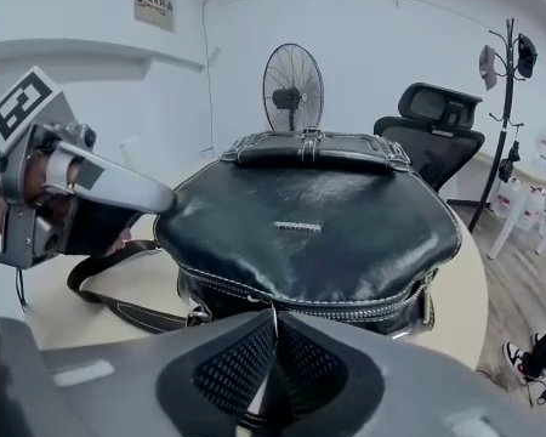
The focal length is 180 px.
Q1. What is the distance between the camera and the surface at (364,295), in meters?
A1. around 0.093 m

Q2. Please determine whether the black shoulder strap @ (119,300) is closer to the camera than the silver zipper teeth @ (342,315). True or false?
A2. false

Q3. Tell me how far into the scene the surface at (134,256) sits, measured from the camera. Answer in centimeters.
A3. around 24.3 cm

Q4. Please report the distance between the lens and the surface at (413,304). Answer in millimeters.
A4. around 99 mm

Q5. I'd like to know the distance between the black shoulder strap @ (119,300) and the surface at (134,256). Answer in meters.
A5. around 0.090 m

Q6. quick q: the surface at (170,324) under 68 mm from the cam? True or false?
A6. false

